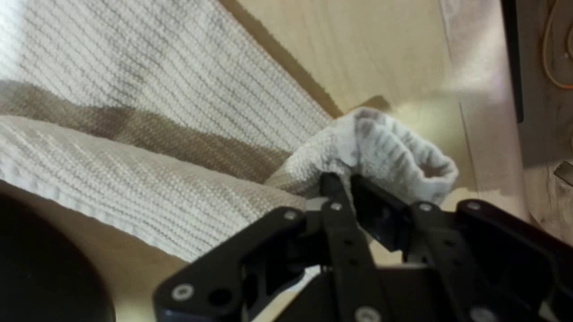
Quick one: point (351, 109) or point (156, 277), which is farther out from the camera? point (156, 277)
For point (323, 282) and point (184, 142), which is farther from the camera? point (184, 142)
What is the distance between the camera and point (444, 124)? 15.5 centimeters
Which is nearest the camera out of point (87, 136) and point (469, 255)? point (469, 255)
